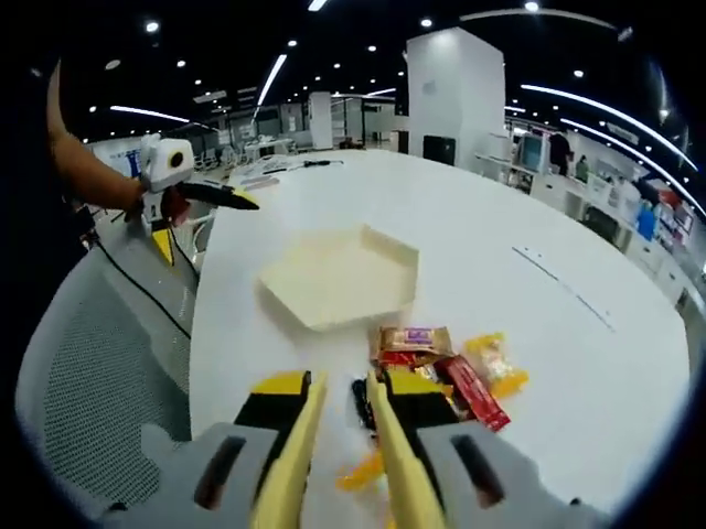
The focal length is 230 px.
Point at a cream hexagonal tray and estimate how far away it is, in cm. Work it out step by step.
Location: (342, 276)
Endpoints: (273, 293), (417, 257)
Span in pixels = √((417 - 273)² + (293 - 257)²) = 148 px
Actual span ≈ 20.6 cm
Distance from the camera = focal length × actual span / span in pixels = 230 × 20.6 / 148 = 32.0 cm
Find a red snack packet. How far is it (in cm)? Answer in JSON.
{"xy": [455, 368], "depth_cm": 18.9}
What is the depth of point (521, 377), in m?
0.163
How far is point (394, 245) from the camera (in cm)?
34.8
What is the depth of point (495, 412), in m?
0.144
